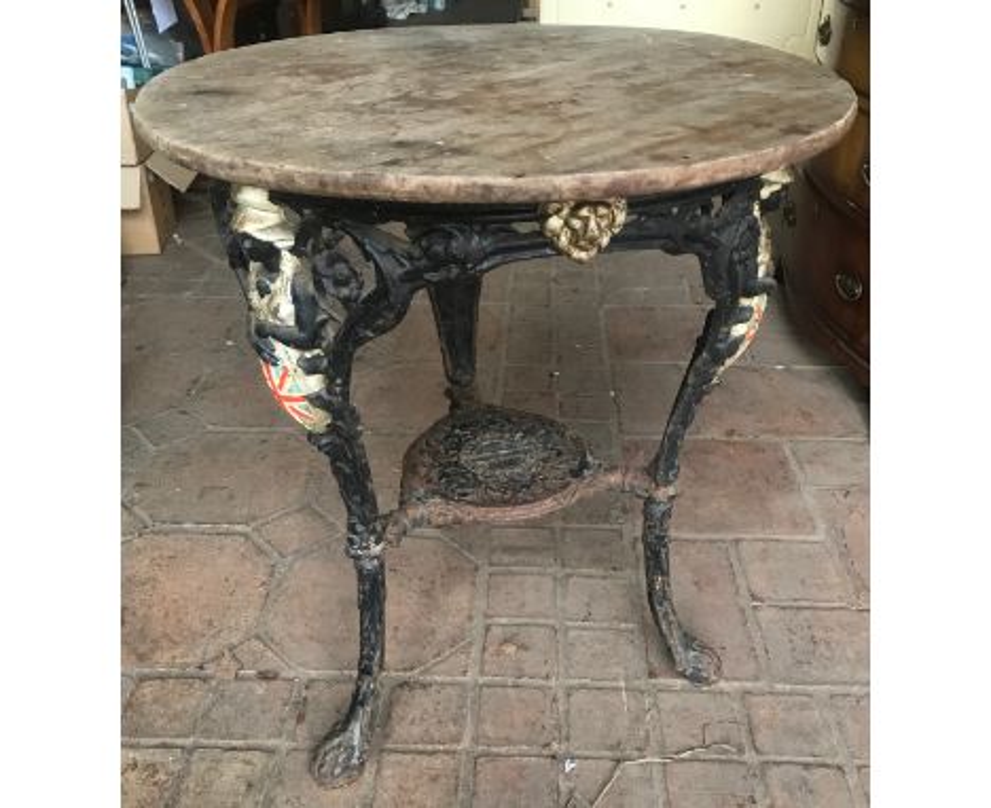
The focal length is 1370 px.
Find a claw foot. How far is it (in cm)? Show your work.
Position in the image: (344, 749)
Edges: (322, 785), (373, 701)
Size in pixels = sqrt((373 - 322)^2 + (785 - 701)^2) = 98 px
True size ≈ 10.4 cm
Depth = focal length * true size / size in pixels = 1370 * 10.4 / 98 = 145.4 cm
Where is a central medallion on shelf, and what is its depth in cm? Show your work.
Position in the image: (494, 460)
Edges: (403, 464), (589, 455)
Size in pixels = sqrt((589 - 403)^2 + (464 - 455)^2) = 186 px
True size ≈ 21.5 cm
Depth = focal length * true size / size in pixels = 1370 * 21.5 / 186 = 158.4 cm
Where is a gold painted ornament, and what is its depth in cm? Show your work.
Position in the image: (583, 227)
Edges: (543, 231), (625, 218)
Size in pixels = sqrt((625 - 543)^2 + (231 - 218)^2) = 83 px
True size ≈ 7.0 cm
Depth = focal length * true size / size in pixels = 1370 * 7.0 / 83 = 115.5 cm
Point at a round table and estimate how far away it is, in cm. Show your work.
Position in the image: (464, 210)
Edges: (280, 400), (757, 45)
Size in pixels = sqrt((757 - 280)^2 + (400 - 45)^2) = 595 px
True size ≈ 53.6 cm
Depth = focal length * true size / size in pixels = 1370 * 53.6 / 595 = 123.4 cm
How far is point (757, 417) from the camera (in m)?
2.008
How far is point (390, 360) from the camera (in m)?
2.178
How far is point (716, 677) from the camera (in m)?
1.539
